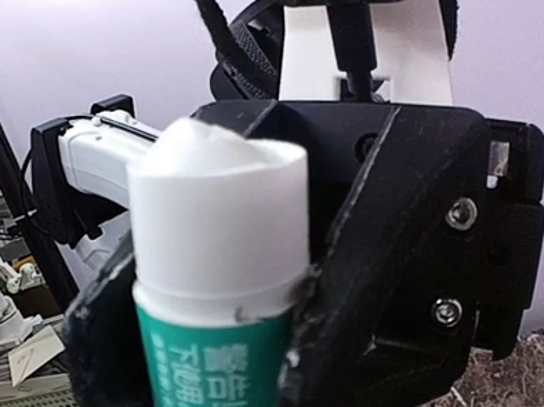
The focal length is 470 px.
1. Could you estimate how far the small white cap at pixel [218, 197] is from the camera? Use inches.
1.9 inches
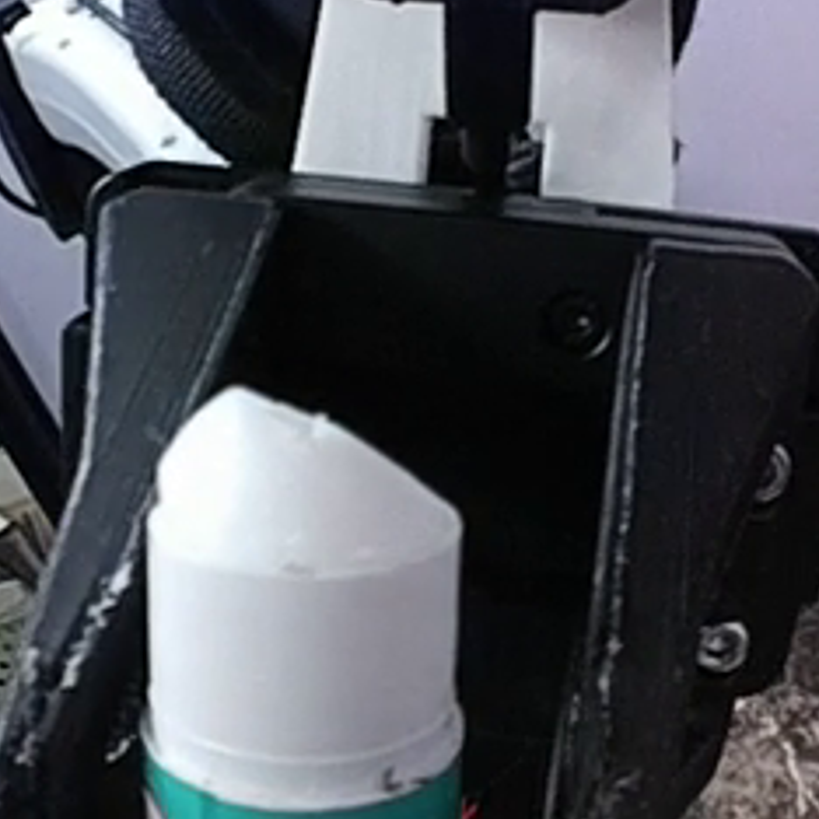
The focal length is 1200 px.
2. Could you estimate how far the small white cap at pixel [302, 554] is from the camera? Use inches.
2.8 inches
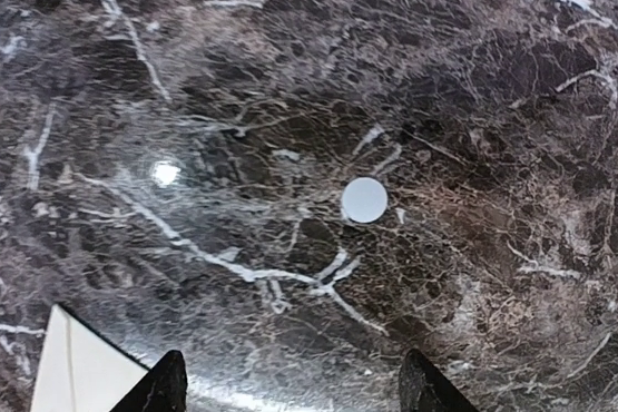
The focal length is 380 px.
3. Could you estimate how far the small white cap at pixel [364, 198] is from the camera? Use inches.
8.4 inches
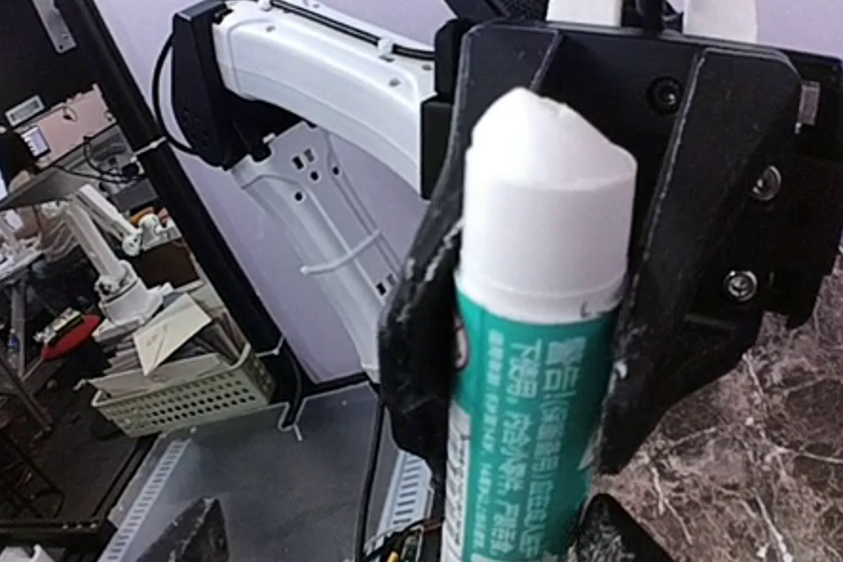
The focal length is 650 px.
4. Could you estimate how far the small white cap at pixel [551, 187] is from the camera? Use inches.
2.7 inches
